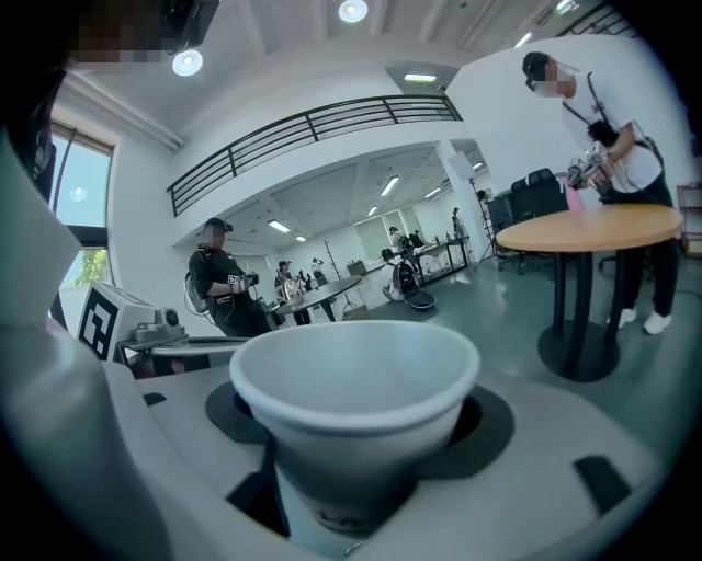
How far away from the viewer does the spot at pixel <500, 267> sit? Round it. Say it as you would aloud. Answer: Two hundred five centimetres
Range to the spot at pixel <263, 135>? Round it. Say it as you would aloud. Answer: Two hundred twenty-nine centimetres
Of the two, the spot at pixel <290, 202> and the spot at pixel <381, 153>, which is closest to the camera? Answer: The spot at pixel <381, 153>
In this picture, how far from the camera is the spot at pixel <406, 296>? Round it. Say it as you would aloud. Answer: Two hundred seventeen centimetres
Tell me the distance from the viewpoint to the spot at pixel <284, 161>. Round it. Say it as you would aloud. Answer: Two hundred twenty-seven centimetres
How far is the spot at pixel <260, 192> from where the picture was taken? Round it. Say it as you would aloud. Answer: Two hundred thirty-seven centimetres
Roughly how far is the spot at pixel <500, 267> from the spot at pixel <290, 202> in the actual scene? Round it. Say it as you would aloud. Answer: Four hundred forty-five centimetres
